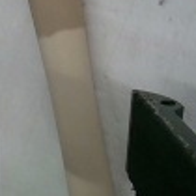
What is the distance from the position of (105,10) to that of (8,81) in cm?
4.6

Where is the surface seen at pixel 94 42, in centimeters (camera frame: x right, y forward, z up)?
(-0.2, 13.6, 1.8)

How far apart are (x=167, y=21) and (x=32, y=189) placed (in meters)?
0.071

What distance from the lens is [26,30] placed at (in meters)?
0.152

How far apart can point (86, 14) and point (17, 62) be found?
0.107ft

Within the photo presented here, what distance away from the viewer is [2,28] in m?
0.158

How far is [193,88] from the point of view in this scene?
119mm

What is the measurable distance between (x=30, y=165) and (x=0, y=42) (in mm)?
51

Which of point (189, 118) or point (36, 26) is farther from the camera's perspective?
point (36, 26)

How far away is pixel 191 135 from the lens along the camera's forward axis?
80mm

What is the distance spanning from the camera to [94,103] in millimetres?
131

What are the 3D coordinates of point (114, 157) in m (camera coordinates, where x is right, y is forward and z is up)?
(0.005, 0.127, -0.018)

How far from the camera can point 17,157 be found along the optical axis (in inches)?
5.72

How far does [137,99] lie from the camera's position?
100mm

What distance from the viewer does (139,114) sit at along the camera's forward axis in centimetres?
9.7

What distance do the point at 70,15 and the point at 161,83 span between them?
0.037 meters

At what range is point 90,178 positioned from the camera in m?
0.124

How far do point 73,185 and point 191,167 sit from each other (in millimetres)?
60

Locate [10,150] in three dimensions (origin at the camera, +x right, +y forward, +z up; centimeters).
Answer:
(-3.3, 14.7, -1.9)
